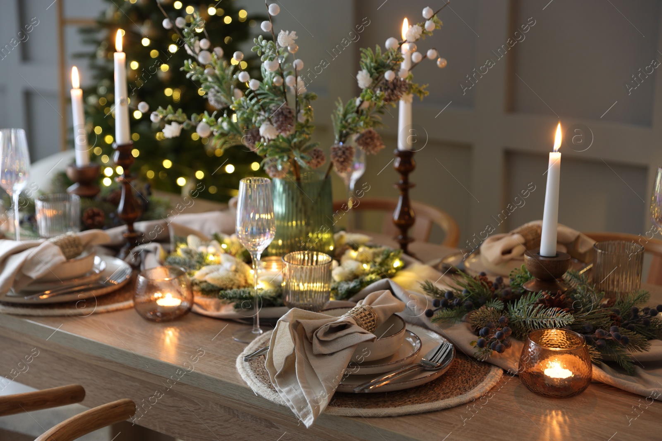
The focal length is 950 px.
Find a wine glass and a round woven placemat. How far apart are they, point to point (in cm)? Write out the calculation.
Wine glass: pixel (255, 235), depth ≈ 146.0 cm
Round woven placemat: pixel (387, 403), depth ≈ 127.2 cm
Difference across the image ≈ 29.2 cm
Depth difference = 146.0 − 127.2 = 18.8 cm
Total distance = √(difference across the image² + depth difference²) = √(29.2² + 18.8²) = 34.7 cm
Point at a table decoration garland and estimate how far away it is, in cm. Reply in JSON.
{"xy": [236, 275], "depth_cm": 161.4}
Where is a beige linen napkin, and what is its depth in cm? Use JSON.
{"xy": [317, 353], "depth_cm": 130.0}
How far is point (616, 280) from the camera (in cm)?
150.1
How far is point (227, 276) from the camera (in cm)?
160.8
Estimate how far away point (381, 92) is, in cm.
157.6
